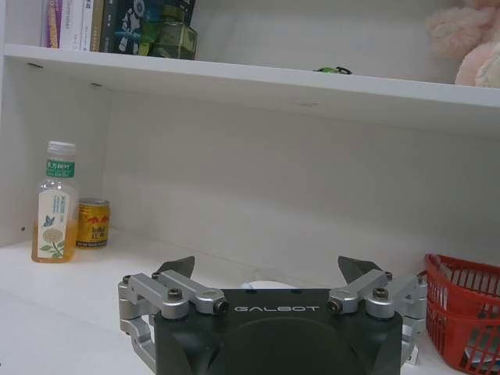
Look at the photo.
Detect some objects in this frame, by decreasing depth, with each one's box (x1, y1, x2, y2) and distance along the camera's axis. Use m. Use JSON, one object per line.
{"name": "yellow drink can", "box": [76, 198, 110, 249], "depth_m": 0.584}
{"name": "book", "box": [41, 0, 62, 48], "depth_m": 0.527}
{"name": "book", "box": [112, 0, 164, 55], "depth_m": 0.526}
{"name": "green glass bottle", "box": [152, 20, 198, 59], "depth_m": 0.518}
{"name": "book", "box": [59, 0, 84, 51], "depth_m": 0.509}
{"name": "plastic tea bottle", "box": [32, 141, 78, 262], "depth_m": 0.506}
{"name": "book", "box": [80, 0, 95, 52], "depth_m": 0.495}
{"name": "book", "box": [91, 0, 104, 52], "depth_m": 0.492}
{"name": "book", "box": [100, 0, 119, 53], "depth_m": 0.485}
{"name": "pink plush toy", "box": [427, 0, 500, 88], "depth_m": 0.396}
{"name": "red plastic basket", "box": [425, 255, 500, 375], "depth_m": 0.386}

